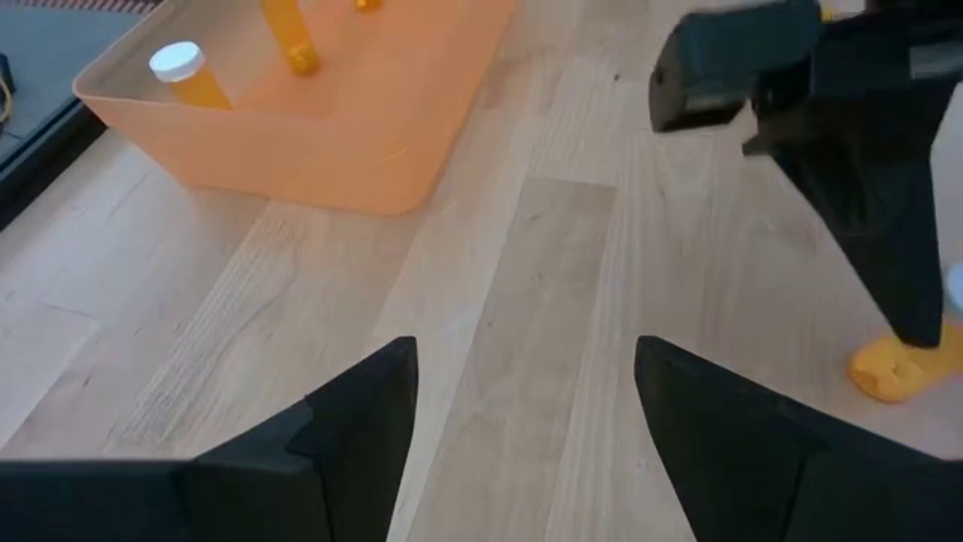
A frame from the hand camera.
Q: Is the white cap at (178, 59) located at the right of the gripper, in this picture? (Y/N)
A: N
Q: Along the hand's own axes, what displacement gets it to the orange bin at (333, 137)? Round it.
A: left by 8 centimetres / up by 4 centimetres / forward by 12 centimetres
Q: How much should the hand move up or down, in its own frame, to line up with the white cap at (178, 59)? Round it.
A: up by 8 centimetres
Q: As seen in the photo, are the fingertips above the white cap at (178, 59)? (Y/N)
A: N
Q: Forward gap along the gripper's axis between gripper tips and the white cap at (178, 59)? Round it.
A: 18 centimetres
